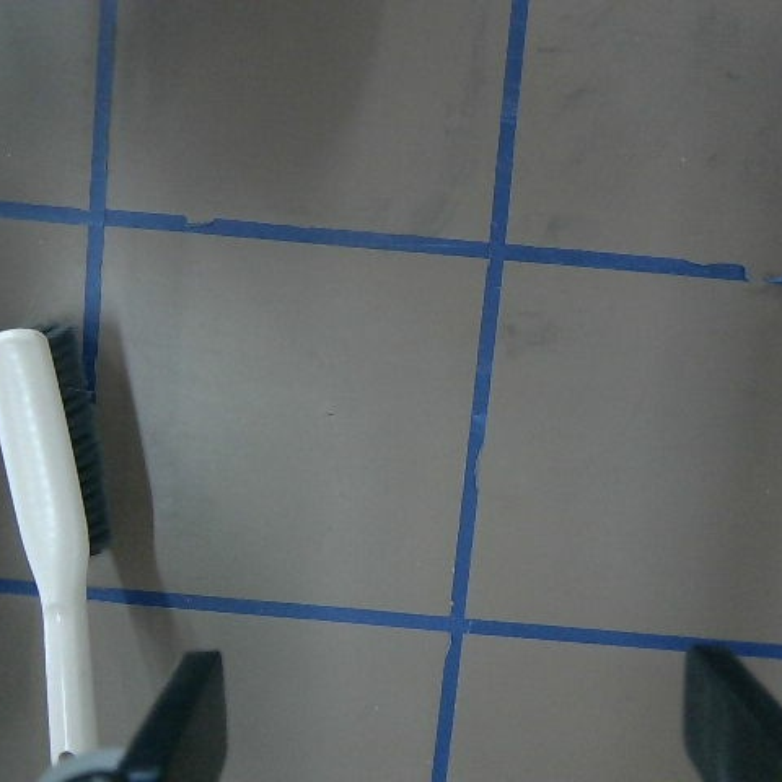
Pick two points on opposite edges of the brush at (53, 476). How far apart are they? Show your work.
True size ≈ 22.8 cm
Edge pixels: (27, 329), (96, 721)
Size in pixels = √((96 − 27)² + (721 − 329)²) = 398 px
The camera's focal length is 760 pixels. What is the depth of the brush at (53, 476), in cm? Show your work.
Depth = focal length × true size ÷ size in pixels = 760 × 22.8 ÷ 398 = 43.5 cm
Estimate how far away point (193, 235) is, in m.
0.46
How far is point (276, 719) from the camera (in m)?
0.50
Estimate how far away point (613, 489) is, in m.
0.48
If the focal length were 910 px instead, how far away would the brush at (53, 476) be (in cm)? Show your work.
Depth = focal length × true size ÷ size in pixels = 910 × 22.8 ÷ 398 = 52.1 cm
